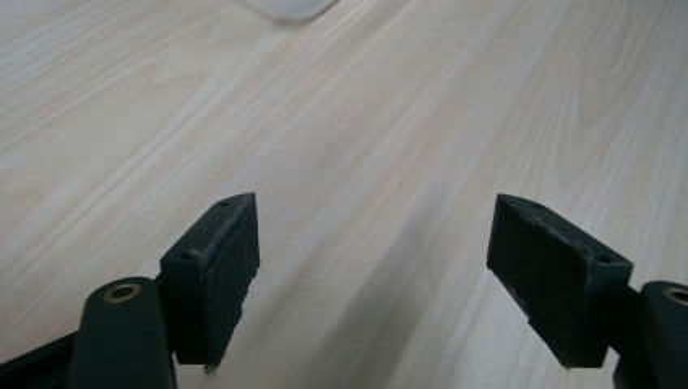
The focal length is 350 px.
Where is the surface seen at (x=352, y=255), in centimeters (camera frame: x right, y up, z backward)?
(0.3, -2.3, -13.6)

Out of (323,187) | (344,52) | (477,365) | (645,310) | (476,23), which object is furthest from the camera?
(476,23)

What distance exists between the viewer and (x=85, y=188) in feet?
0.452

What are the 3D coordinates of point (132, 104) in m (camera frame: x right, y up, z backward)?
(-0.095, 0.041, -0.157)

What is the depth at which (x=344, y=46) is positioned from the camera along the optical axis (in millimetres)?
186

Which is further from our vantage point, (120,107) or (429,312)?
(120,107)

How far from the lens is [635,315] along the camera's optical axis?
0.203 ft

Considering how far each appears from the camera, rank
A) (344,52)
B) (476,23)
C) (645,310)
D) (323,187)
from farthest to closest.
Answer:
1. (476,23)
2. (344,52)
3. (323,187)
4. (645,310)

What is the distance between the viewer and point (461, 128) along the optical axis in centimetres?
16.9

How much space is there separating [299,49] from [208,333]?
0.505ft

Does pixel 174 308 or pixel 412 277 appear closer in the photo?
pixel 174 308

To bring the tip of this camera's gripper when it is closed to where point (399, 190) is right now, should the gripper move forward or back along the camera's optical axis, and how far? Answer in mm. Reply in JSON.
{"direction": "forward", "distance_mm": 37}

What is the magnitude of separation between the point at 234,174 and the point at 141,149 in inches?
1.61

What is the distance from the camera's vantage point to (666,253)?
14.9 cm

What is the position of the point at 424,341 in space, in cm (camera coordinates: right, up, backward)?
(2.8, -5.2, -12.4)

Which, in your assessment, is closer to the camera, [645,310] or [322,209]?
[645,310]

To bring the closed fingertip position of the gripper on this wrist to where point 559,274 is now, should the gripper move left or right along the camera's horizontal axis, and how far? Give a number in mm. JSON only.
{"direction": "right", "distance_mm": 34}

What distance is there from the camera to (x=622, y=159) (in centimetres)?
17.0

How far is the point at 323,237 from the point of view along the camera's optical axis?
0.454ft

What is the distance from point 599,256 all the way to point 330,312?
0.086 metres

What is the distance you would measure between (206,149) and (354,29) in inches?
4.14

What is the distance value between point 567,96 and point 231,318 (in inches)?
7.73

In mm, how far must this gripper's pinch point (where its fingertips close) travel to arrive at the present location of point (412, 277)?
36

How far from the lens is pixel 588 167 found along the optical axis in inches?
6.53

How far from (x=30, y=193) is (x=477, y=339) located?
178mm

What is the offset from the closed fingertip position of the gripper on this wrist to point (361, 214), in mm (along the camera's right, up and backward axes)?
(-3, -1, -30)

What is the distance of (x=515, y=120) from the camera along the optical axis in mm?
175
